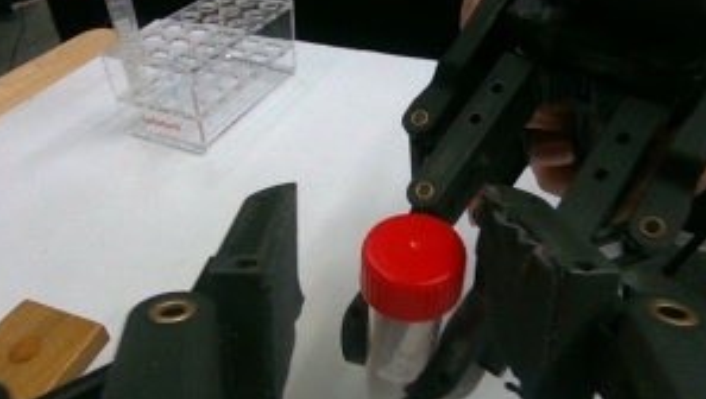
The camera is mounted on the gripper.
Input: Can you tell if the red cap located at (414, 267) is more than 20 centimetres away from the camera?
Output: no
Input: What depth would a depth sensor at the camera report for the surface at (697, 324)? No need to be exact. Say it as you would aloud.
Output: six centimetres
Input: Is it the surface at (241, 195) or the surface at (431, 307) that's closer to the camera?
Output: the surface at (431, 307)
